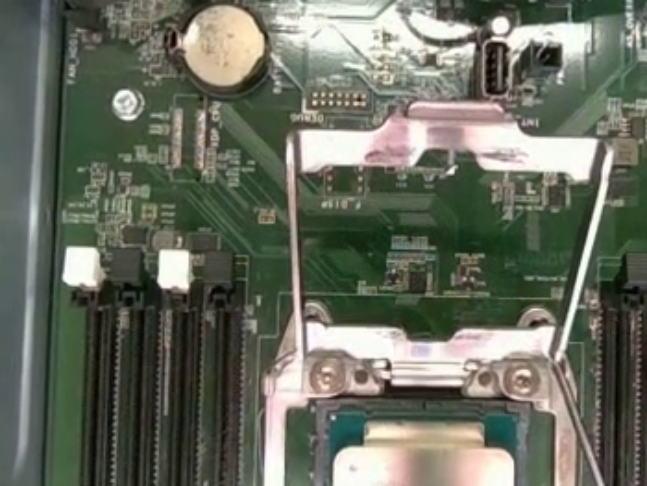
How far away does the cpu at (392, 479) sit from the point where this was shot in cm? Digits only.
15.8
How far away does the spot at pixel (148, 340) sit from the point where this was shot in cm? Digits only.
18.0
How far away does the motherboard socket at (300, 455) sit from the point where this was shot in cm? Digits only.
17.8
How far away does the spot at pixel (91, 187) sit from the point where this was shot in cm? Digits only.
18.5
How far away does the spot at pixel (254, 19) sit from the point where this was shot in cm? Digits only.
17.9
